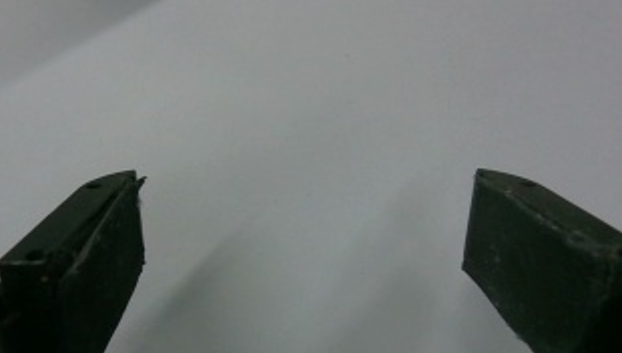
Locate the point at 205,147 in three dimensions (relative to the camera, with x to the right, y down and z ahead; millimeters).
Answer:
(-35, -10, 143)

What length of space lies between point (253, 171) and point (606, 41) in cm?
15.3

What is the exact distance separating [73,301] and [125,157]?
85 mm

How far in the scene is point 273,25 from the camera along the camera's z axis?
0.596 feet

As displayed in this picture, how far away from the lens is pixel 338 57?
0.172 metres

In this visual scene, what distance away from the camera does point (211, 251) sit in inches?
4.81

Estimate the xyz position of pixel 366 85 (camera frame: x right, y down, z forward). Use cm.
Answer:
(2.0, -3.4, 16.3)

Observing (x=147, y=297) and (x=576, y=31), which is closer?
(x=147, y=297)

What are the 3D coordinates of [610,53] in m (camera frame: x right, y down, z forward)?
(0.117, -0.049, 0.179)

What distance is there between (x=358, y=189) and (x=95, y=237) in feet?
0.277

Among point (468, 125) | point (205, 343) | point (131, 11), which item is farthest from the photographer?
point (131, 11)

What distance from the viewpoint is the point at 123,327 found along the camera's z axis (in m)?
0.109

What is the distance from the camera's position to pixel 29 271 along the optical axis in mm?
58

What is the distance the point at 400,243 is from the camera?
0.419 feet

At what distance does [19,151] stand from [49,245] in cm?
9.8

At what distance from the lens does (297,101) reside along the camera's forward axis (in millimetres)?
157

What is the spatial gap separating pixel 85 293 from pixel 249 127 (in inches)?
3.61

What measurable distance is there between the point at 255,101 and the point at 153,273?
2.78 inches

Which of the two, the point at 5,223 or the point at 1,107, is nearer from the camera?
the point at 5,223

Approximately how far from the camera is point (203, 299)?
0.376 feet

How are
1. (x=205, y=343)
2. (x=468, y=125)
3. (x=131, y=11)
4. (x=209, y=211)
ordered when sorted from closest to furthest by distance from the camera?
(x=205, y=343)
(x=209, y=211)
(x=468, y=125)
(x=131, y=11)

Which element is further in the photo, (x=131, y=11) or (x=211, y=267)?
(x=131, y=11)

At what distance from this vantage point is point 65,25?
177 mm
